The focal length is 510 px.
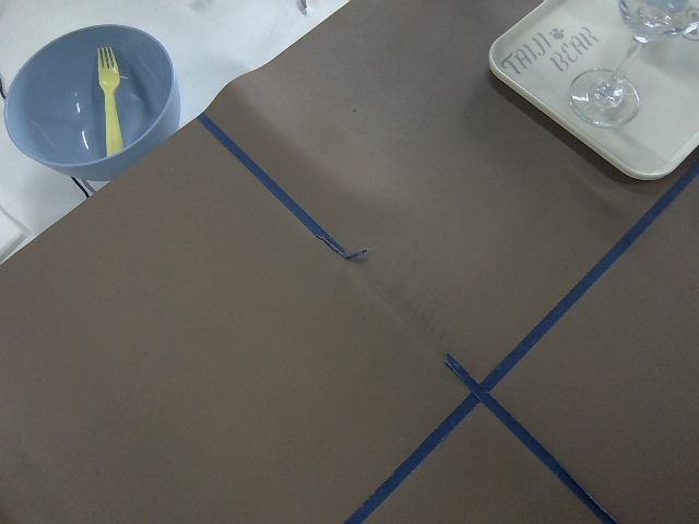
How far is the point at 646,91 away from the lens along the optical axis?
0.520 m

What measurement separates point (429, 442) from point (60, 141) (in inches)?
21.12

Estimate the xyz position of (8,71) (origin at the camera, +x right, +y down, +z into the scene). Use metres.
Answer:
(-0.469, -0.266, 0.692)

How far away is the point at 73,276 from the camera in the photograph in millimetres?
486

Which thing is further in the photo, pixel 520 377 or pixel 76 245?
pixel 76 245

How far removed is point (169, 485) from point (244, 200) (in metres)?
0.263

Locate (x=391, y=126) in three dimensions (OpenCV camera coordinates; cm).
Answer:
(4.3, -14.3, 52.4)

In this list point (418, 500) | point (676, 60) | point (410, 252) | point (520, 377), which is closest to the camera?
point (418, 500)

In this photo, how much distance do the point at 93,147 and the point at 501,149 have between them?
0.478 m

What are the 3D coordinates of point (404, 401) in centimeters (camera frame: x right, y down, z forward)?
(4.6, 11.4, 42.7)

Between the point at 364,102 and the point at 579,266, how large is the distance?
27.1cm

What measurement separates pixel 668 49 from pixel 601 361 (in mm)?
353

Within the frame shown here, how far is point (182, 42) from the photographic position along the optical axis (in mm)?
698

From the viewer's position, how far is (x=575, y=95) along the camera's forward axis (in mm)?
523

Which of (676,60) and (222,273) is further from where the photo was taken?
(676,60)

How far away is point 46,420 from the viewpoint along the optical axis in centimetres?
43.9

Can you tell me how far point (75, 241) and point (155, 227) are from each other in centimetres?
8.0

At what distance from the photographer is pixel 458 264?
46.7 cm

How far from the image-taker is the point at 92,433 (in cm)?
43.3

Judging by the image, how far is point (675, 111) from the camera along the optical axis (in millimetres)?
509

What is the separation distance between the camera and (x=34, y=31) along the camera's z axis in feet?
2.364

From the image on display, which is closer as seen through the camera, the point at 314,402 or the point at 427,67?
the point at 314,402

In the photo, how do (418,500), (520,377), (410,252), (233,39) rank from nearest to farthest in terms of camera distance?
(418,500) → (520,377) → (410,252) → (233,39)
